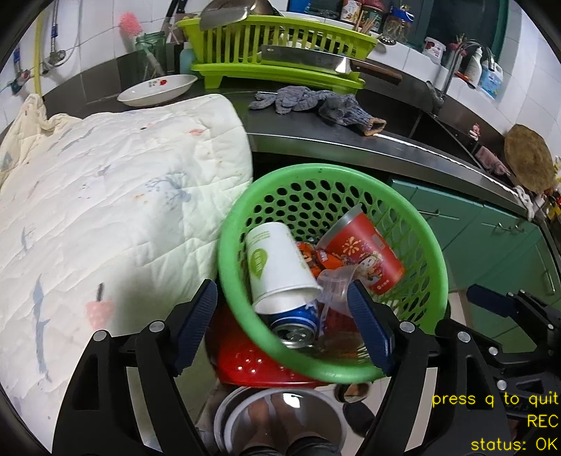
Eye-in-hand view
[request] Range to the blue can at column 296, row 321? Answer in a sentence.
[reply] Measured from the camera, the blue can at column 296, row 321 is 229mm away.
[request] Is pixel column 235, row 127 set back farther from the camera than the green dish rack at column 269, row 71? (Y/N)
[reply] N
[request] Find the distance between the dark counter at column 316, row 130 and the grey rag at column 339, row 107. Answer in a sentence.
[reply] From the dark counter at column 316, row 130 to the grey rag at column 339, row 107 it is 62mm.
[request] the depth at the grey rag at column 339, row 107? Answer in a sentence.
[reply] Looking through the camera, the grey rag at column 339, row 107 is about 305mm away.
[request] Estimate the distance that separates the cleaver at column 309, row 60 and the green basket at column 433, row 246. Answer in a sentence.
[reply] distance from the cleaver at column 309, row 60 to the green basket at column 433, row 246 is roughly 403mm
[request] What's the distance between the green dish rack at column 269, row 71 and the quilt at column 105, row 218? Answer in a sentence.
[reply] A straight line from the green dish rack at column 269, row 71 to the quilt at column 105, row 218 would be 399mm long.
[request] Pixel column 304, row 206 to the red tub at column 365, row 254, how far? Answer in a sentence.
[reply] The estimated distance from the red tub at column 365, row 254 to pixel column 304, row 206 is 124mm.
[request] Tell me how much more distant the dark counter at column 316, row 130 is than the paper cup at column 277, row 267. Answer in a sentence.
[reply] Depth-wise, the dark counter at column 316, row 130 exceeds the paper cup at column 277, row 267 by 108mm.
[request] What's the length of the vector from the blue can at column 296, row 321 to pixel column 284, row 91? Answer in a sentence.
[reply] The blue can at column 296, row 321 and pixel column 284, row 91 sit about 362mm from each other.
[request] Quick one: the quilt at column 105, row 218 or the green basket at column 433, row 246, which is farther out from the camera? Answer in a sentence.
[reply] Measured from the camera, the farther of the green basket at column 433, row 246 and the quilt at column 105, row 218 is the green basket.
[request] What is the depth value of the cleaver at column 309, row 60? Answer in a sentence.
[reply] The estimated depth of the cleaver at column 309, row 60 from the camera is 339mm.
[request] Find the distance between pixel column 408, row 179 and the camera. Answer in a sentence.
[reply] The image puts pixel column 408, row 179 at a depth of 344mm.
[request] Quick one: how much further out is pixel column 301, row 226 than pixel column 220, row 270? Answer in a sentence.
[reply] How much farther pixel column 301, row 226 is than pixel column 220, row 270 from the camera: 179mm.
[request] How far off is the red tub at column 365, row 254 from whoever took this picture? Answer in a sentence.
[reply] Along the camera's viewing axis, the red tub at column 365, row 254 is 261mm out.
